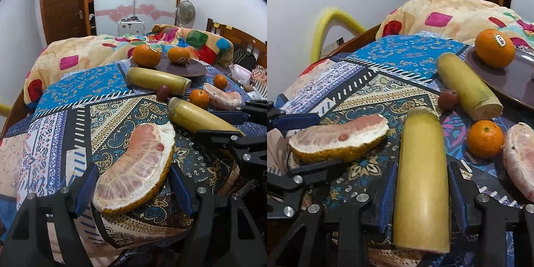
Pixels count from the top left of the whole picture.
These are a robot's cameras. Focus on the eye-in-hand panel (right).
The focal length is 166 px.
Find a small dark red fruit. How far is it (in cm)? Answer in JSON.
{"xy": [447, 99], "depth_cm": 16.7}
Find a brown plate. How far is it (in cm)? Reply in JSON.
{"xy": [521, 83], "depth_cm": 20.7}
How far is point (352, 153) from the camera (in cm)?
13.0
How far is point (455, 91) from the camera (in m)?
0.166
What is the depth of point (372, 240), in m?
0.098
